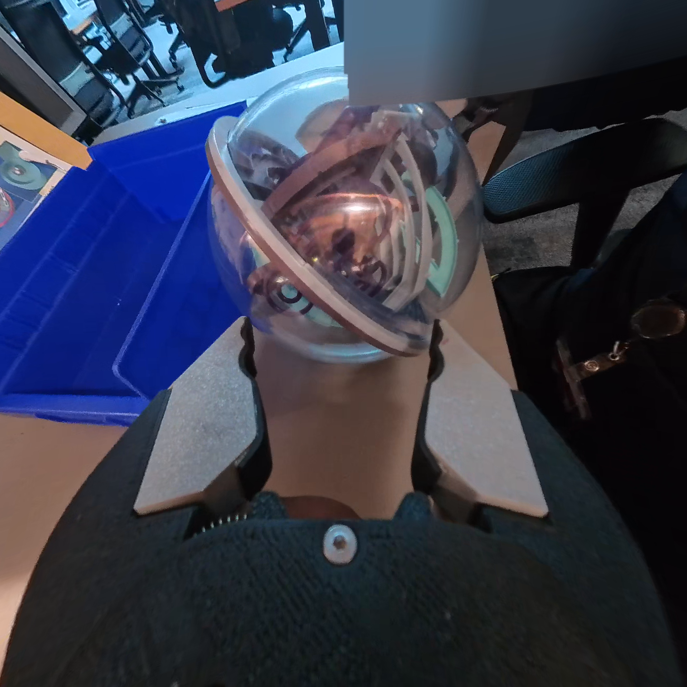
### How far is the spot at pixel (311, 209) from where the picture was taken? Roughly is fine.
About 12 centimeters

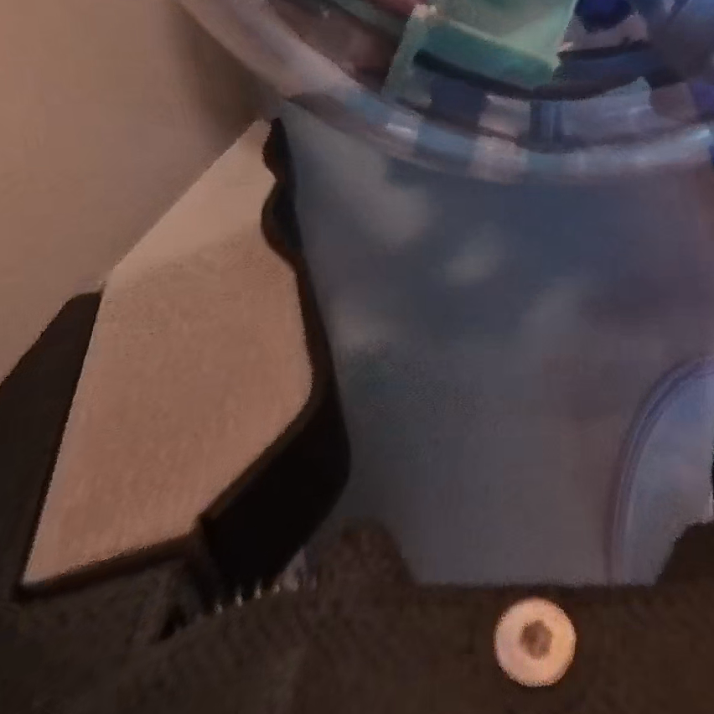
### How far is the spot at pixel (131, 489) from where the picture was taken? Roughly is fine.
About 8 centimeters

